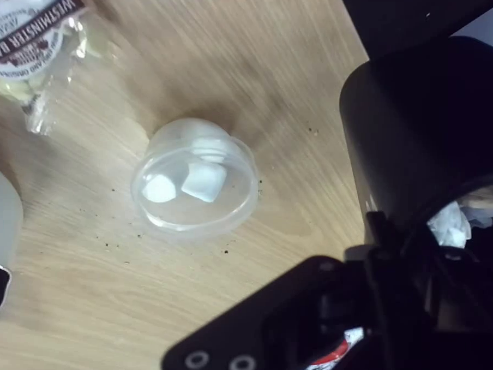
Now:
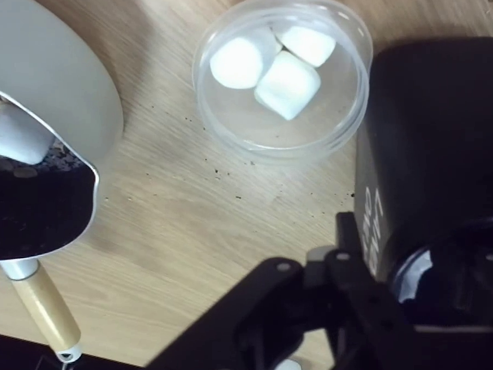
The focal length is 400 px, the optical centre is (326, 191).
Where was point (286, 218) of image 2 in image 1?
[170, 274]
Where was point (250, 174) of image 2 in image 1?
[137, 244]
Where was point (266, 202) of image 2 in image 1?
[152, 263]
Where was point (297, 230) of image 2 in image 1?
[180, 281]
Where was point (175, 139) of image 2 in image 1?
[70, 225]
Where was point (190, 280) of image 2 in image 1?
[77, 333]
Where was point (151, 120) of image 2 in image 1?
[48, 212]
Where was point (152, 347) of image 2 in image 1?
out of view
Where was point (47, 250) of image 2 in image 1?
out of view
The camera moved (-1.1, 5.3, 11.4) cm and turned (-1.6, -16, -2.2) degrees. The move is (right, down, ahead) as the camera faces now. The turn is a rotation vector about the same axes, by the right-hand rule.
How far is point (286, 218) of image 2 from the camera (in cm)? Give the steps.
Same point in image 1: (170, 274)
Lens distortion: small
Without the rotation = (170, 274) rotated by (1.6, 16, 2.2) degrees = (287, 254)
Parallax in y = 254 − 218 = 36 px
Pixels from centre = 254 − 191 = 63 px
Depth = (focal length × move down − pixels from centre × move ahead) / parallax = (400 × 5.3 − 63 × 11.4) / 36 = (2120 − 718.2) / 36 = 1401.8 / 36 = 38.9 cm
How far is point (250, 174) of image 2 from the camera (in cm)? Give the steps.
Same point in image 1: (137, 244)
Lens distortion: small
Without the rotation = (137, 244) rotated by (1.6, 16, 2.2) degrees = (259, 224)
Parallax in y = 224 − 174 = 50 px
Pixels from centre = 224 − 191 = 33 px
Depth = (focal length × move down − pixels from centre × move ahead) / parallax = (400 × 5.3 − 33 × 11.4) / 50 = (2120 − 376.2) / 50 = 1743.8 / 50 = 34.9 cm
